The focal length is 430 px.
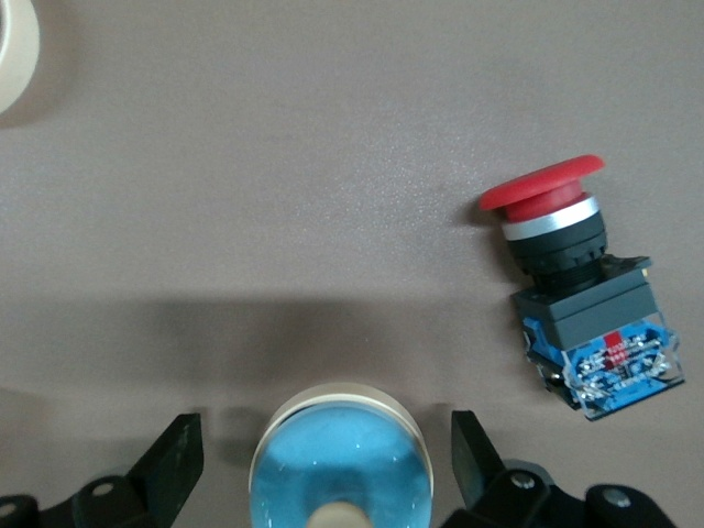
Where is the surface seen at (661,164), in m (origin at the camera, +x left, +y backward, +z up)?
(-0.112, -0.154, 0.037)

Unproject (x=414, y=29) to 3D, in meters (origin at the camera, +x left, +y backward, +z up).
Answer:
(-0.021, -0.151, 0.085)

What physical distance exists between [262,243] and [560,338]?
0.337 feet

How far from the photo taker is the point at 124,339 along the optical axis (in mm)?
153

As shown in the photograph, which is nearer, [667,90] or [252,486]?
[252,486]

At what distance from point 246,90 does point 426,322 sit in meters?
0.105

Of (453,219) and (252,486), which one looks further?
(453,219)

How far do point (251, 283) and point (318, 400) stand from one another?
48 millimetres

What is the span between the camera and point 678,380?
129 millimetres

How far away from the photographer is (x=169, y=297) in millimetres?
153

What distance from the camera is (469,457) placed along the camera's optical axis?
124 millimetres

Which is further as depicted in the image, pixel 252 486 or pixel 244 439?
pixel 244 439

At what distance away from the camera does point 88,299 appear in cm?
15.3

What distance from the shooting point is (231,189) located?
153 millimetres

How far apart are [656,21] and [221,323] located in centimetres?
19.1

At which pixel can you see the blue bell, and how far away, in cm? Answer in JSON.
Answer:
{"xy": [341, 473], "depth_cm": 12.7}

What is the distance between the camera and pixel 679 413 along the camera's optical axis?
157 millimetres

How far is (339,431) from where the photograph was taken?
0.131 metres
